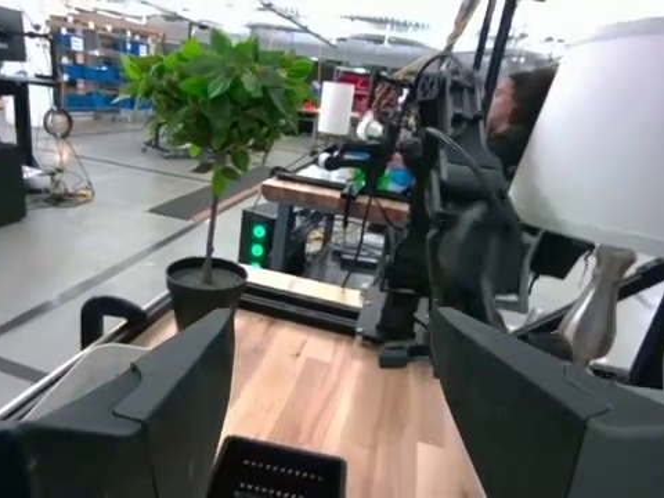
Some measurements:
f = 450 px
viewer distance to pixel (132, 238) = 3.42 m
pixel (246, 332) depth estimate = 0.71 m
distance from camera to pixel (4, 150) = 3.16 m
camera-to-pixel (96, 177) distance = 4.87 m
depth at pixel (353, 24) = 4.73 m
